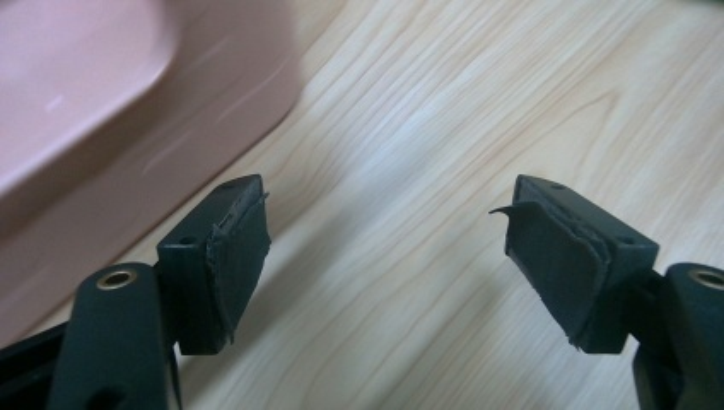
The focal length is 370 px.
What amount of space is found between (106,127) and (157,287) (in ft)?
0.142

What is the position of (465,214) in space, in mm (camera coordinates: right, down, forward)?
(34, 3, 120)

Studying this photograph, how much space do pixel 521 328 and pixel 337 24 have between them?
0.455 feet

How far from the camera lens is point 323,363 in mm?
103

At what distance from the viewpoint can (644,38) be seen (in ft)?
0.492

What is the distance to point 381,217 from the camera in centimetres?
12.0

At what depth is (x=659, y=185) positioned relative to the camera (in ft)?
0.397

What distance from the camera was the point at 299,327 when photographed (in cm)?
10.7

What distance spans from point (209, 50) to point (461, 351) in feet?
0.341

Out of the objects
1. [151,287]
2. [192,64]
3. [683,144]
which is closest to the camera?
[151,287]

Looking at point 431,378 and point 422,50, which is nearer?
point 431,378

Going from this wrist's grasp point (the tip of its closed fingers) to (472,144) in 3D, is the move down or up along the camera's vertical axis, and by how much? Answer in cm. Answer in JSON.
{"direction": "up", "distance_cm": 2.8}

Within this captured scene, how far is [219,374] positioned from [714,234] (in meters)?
0.154

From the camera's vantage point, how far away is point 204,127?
107 millimetres

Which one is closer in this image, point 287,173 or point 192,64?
point 192,64

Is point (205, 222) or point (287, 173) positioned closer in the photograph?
point (205, 222)

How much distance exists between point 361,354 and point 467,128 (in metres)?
0.085

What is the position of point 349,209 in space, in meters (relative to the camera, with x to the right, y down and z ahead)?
(-0.004, 0.002, 0.122)

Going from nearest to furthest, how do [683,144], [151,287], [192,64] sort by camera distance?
1. [151,287]
2. [192,64]
3. [683,144]

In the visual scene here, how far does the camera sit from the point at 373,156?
13.1 cm

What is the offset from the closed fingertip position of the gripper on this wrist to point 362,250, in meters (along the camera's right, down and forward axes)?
(-0.010, 0.008, 0.004)

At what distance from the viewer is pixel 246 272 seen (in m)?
0.084

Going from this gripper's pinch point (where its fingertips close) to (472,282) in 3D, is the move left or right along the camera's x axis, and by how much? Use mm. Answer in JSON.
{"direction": "right", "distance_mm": 23}

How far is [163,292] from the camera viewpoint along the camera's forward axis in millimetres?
69

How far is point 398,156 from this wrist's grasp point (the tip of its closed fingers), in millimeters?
30

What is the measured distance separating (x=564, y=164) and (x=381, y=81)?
73mm

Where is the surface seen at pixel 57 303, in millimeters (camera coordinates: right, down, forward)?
(-86, 28, 104)
